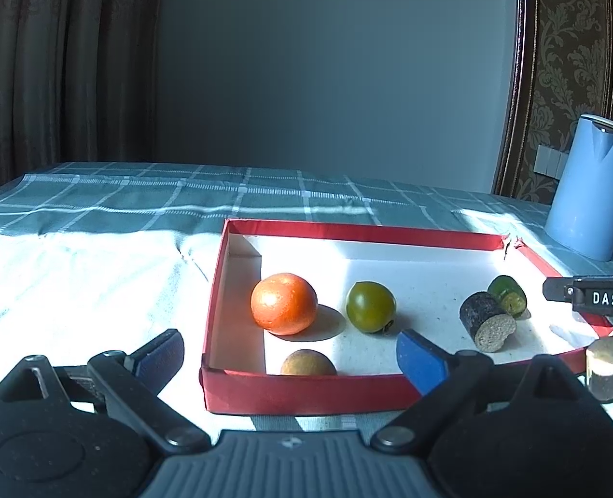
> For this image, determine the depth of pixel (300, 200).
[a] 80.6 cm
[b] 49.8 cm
b
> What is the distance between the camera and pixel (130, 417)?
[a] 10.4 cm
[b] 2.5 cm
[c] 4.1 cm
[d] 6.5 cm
d
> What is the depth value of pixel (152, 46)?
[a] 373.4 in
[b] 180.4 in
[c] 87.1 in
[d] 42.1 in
d
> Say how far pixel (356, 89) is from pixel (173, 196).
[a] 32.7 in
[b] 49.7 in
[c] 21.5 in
a
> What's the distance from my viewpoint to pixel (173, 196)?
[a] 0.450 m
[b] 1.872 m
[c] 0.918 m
a
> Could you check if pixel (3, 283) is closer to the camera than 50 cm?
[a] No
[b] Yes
b
